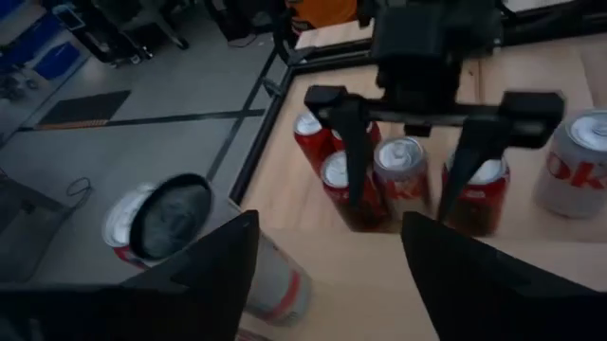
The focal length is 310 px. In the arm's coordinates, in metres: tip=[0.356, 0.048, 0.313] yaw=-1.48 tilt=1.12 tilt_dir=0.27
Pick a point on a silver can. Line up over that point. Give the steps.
Silver can: pixel (399, 157)
Spot straight below the gripper: below the picture
Offset right in the picture ≈ 0.037 m
Offset up in the picture ≈ 0.187 m
Picture right, in the arm's axes = (cos(yaw), sin(yaw)) = (cos(-1.48), sin(-1.48)) = (0.091, -0.996)
Picture up, in the arm's axes = (-sin(yaw), cos(yaw)) = (0.996, 0.091)
Move = offset right × picture right + offset up × picture up = 0.037 × (0.091, -0.996) + 0.187 × (0.996, 0.091) = (0.190, -0.020) m
New position = tip + move = (0.356, 0.048) + (0.190, -0.020) = (0.546, 0.028) m
Distance to move = √(0.190² + (-0.020)²) = 0.191 m
Lined up before the move (within 0.02 m)? 0.191 ≥ 0.02, so no
